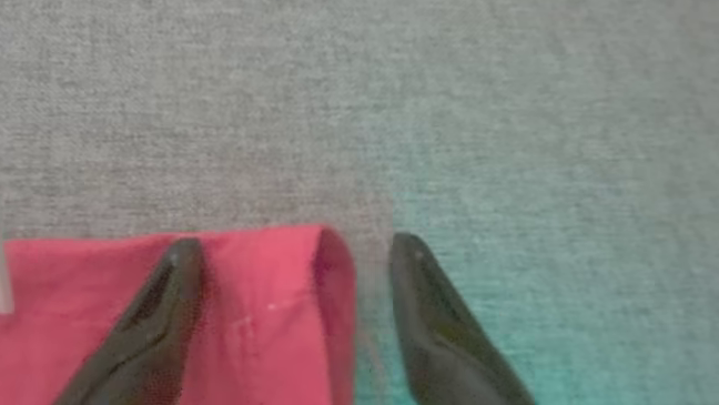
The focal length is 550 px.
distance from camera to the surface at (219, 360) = 9.3cm
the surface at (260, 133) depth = 11.2cm
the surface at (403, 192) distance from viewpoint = 11.4cm
